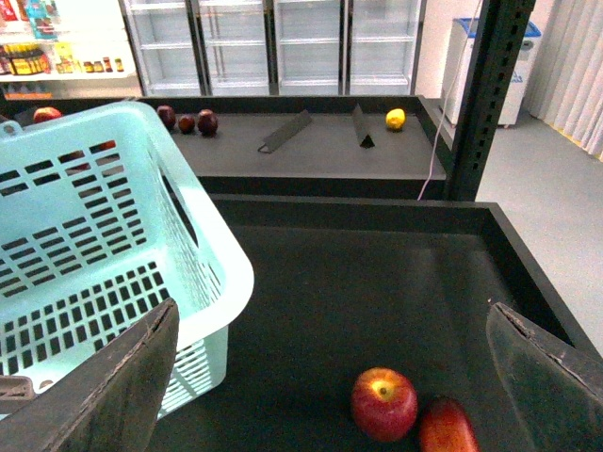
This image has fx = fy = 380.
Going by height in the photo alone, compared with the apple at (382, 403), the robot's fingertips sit higher.
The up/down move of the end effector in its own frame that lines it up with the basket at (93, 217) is 5 in down.
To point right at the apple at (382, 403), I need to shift 3 in to the right and 13 in down.
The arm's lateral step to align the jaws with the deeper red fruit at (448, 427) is 6 in to the right.
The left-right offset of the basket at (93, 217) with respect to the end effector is 10 in to the left.
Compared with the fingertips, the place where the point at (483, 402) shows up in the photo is lower.
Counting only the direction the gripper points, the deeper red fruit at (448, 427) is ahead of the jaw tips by 7 in.
